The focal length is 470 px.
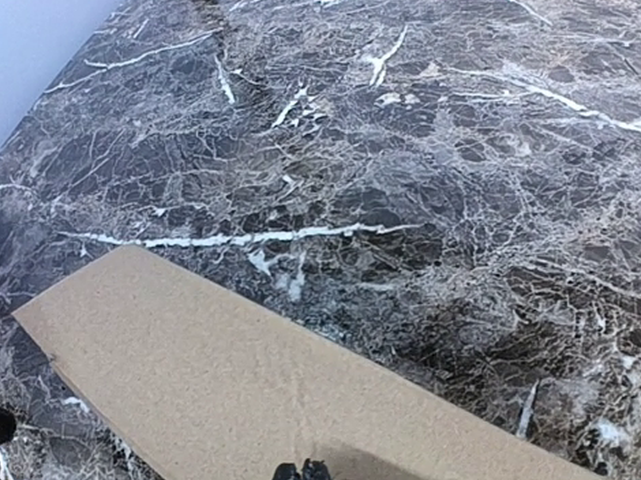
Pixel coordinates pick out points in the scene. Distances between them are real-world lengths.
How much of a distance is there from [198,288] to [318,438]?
59mm

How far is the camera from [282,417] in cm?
10.5

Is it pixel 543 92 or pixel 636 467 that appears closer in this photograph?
pixel 636 467

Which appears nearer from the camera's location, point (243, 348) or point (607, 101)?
point (243, 348)

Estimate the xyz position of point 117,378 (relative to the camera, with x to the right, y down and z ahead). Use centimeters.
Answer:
(-5.7, 3.9, 12.0)

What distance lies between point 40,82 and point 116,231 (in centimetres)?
40.5

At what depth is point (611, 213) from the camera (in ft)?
0.645

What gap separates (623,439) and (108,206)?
0.351 meters

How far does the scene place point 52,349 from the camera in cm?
13.0

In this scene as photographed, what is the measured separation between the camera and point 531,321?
0.613ft

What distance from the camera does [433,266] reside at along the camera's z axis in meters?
0.217

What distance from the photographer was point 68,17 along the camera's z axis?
1.871 ft

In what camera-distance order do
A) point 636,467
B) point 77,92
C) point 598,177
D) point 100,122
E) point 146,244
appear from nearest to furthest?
point 636,467
point 598,177
point 146,244
point 100,122
point 77,92

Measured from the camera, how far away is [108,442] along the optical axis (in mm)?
222

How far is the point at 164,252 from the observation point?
282 millimetres

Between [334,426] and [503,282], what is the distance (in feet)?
0.425

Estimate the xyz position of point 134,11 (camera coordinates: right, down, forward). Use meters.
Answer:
(-0.252, -0.315, 0.555)

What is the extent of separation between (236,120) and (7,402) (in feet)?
0.866

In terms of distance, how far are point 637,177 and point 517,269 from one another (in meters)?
0.085

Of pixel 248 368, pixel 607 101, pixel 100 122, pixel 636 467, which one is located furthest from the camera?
pixel 100 122

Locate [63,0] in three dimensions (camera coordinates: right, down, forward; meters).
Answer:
(-0.375, -0.356, 0.556)

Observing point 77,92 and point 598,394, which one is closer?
point 598,394

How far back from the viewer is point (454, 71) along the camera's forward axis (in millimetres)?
280
